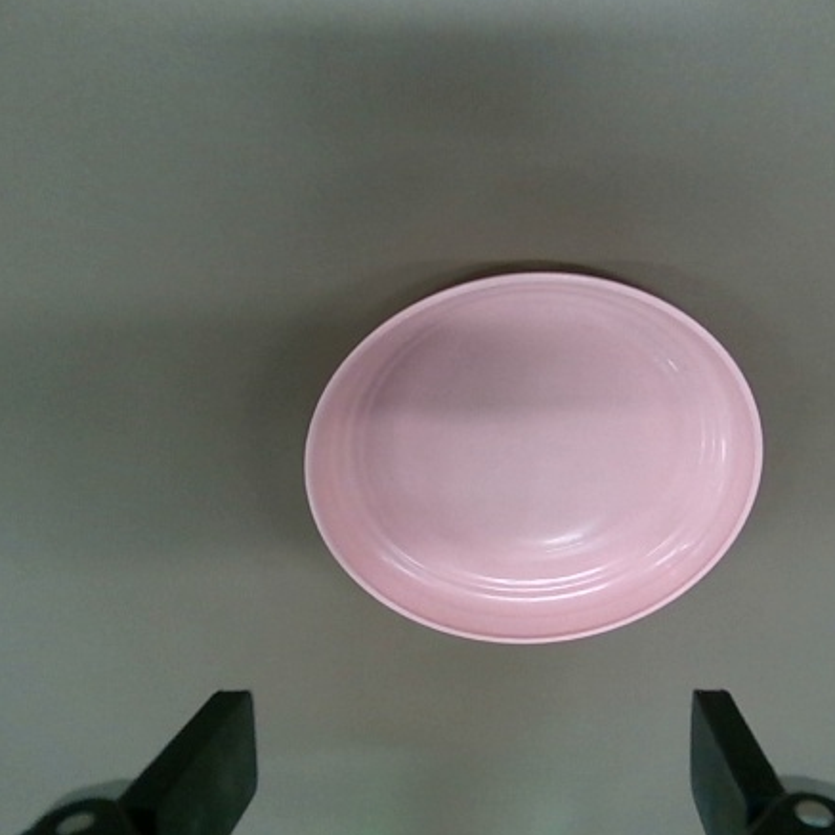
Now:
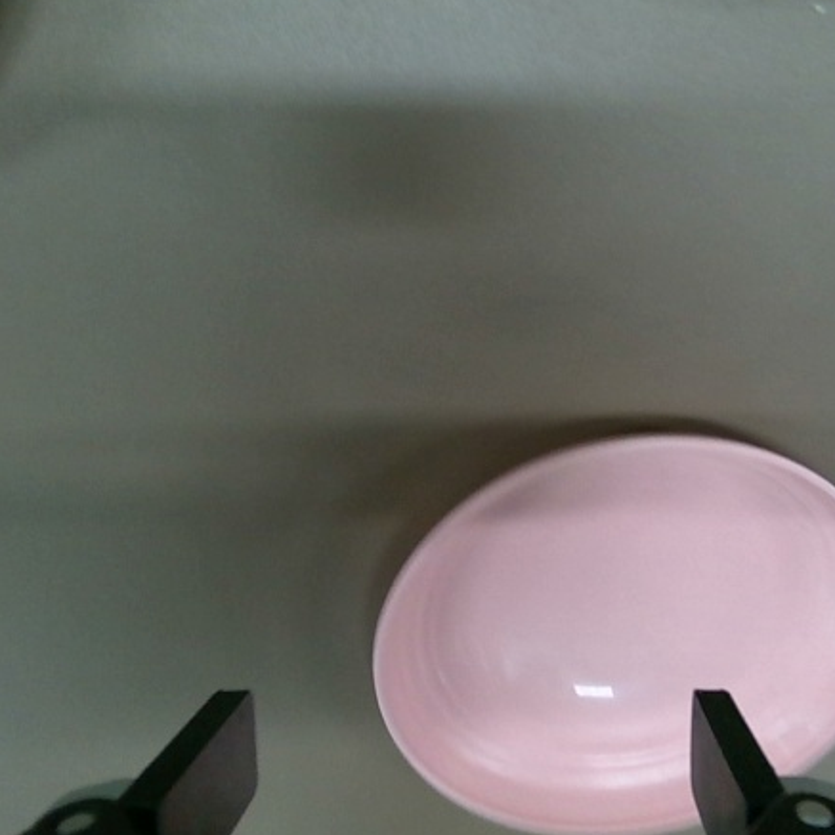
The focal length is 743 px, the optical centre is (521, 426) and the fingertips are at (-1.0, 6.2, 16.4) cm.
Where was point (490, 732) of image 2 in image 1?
[423, 556]
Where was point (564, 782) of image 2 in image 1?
[495, 599]
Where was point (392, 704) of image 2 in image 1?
[330, 526]
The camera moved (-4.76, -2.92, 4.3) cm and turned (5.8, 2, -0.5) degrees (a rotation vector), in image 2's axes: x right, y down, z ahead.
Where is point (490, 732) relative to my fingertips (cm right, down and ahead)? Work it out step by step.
Same point in image 1: (423, 556)
Lens distortion: small
With the camera's turn undone = (423, 556) rotated by (-5.8, -2, 0.5) degrees = (392, 635)
Disparity in x = 392 - 490 = -98 px
Pixels from centre = 392 - 521 = -129 px
Depth = (focal length × move right - pixels from centre × move ahead) / disparity = (743 × (-4.76) - (-129) × 4.3) / (-98) = (-3536.68 - (-554.7)) / (-98) = -2981.98 / (-98) = 30.4 cm
Right of the camera = (x - centre x) × depth / focal length = (490 - 521) × 30.4 / 743 = -1.3 cm
Down from the camera = (y - centre y) × depth / focal length = (732 - 426) × 30.4 / 743 = 12.5 cm
From the fingertips = (right, down, depth) - fingertips = (-1.3, 12.5, 30.4) - (-1.0, 6.2, 16.4) = (-0.3, 6.3, 14.0) cm
Between the fingers? no
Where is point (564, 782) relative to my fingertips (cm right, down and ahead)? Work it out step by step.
Same point in image 1: (495, 599)
Lens distortion: small
With the camera's turn undone = (495, 599) rotated by (-5.8, -2, 0.5) degrees = (466, 681)
Disparity in y = 681 - 782 = -101 px
Pixels from centre = 681 - 426 = 255 px
Depth = (focal length × move down - pixels from centre × move ahead) / disparity = (743 × (-2.92) - 255 × 4.3) / (-101) = (-2169.56 - 1096.5) / (-101) = -3266.06 / (-101) = 32.3 cm
Right of the camera = (x - centre x) × depth / focal length = (564 - 521) × 32.3 / 743 = 1.9 cm
Down from the camera = (y - centre y) × depth / focal length = (782 - 426) × 32.3 / 743 = 15.5 cm
From the fingertips = (right, down, depth) - fingertips = (1.9, 15.5, 32.3) - (-1.0, 6.2, 16.4) = (2.9, 9.3, 15.9) cm
Between the fingers? no
